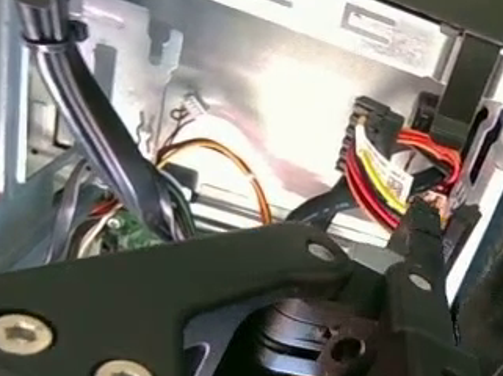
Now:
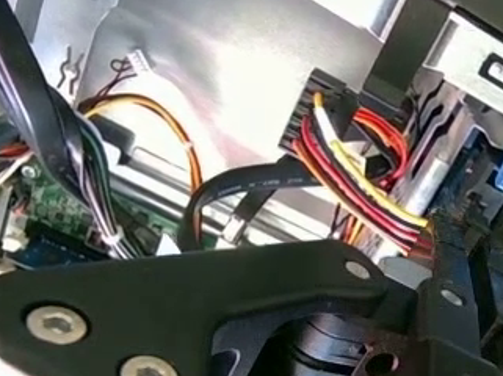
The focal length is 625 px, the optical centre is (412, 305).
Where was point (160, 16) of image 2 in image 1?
[208, 62]
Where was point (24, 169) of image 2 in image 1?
[109, 222]
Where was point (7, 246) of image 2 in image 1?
hidden
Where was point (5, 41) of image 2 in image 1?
[108, 130]
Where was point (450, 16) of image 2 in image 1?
[501, 53]
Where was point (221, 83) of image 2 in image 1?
[271, 113]
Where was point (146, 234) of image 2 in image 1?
hidden
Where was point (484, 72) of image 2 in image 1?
out of view
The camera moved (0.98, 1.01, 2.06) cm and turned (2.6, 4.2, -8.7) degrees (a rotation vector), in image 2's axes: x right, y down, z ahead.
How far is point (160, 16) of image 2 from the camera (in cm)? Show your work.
Same point in image 1: (208, 62)
Lens distortion: small
Without the rotation = (208, 62) rotated by (-2.6, -4.2, 8.7) degrees = (198, 57)
Parallax in y = 57 - 16 = 41 px
Pixels from centre = 57 - 305 = -248 px
Depth = (focal length * move down - pixels from centre * move ahead) / parallax = (625 * 1.01 - (-248) * 2.06) / 41 = (631.25 - (-510.88)) / 41 = 1142.13 / 41 = 27.9 cm
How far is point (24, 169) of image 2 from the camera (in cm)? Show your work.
Same point in image 1: (109, 222)
Lens distortion: too large to triangulate
Estimated depth ~ 28.7 cm
